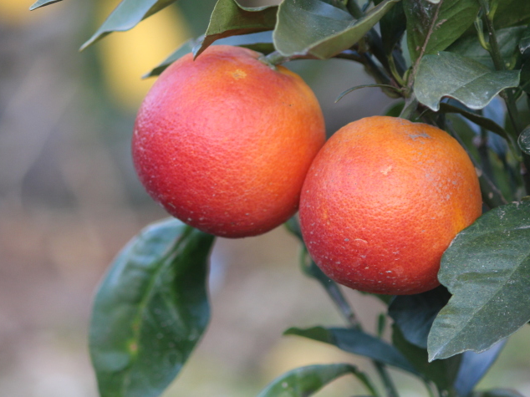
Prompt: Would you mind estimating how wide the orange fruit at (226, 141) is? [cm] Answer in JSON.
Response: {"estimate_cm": 6.9}

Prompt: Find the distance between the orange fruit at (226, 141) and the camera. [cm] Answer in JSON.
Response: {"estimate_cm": 38.3}

